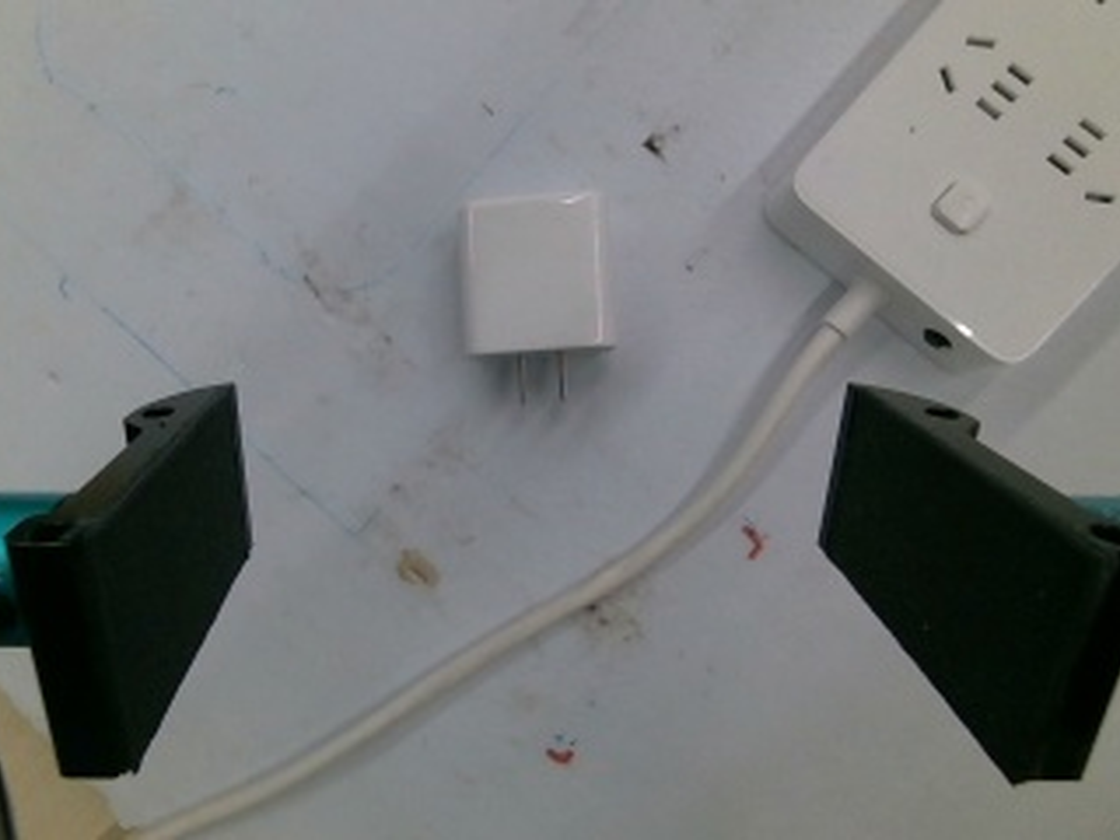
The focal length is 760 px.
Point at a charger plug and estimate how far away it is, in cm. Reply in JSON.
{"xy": [533, 278], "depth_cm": 23.6}
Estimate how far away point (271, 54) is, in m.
0.270
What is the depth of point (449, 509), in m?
0.261
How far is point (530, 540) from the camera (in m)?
0.258
